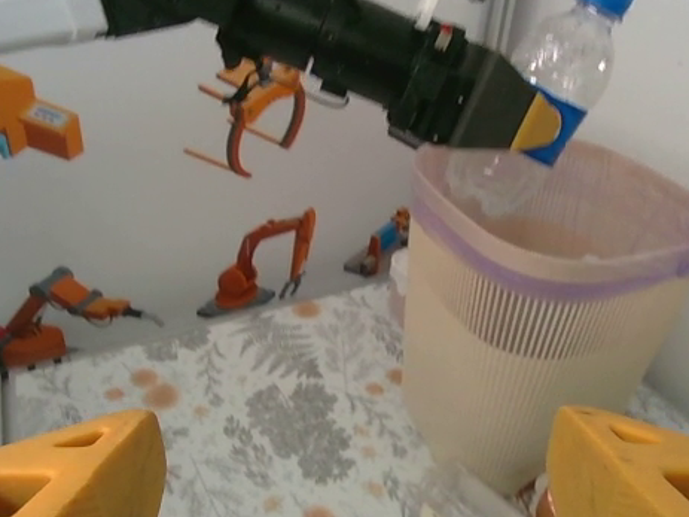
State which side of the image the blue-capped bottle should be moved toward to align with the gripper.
left
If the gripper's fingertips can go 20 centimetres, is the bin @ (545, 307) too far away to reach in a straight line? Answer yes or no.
yes
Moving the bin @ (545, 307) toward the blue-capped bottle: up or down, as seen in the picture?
up
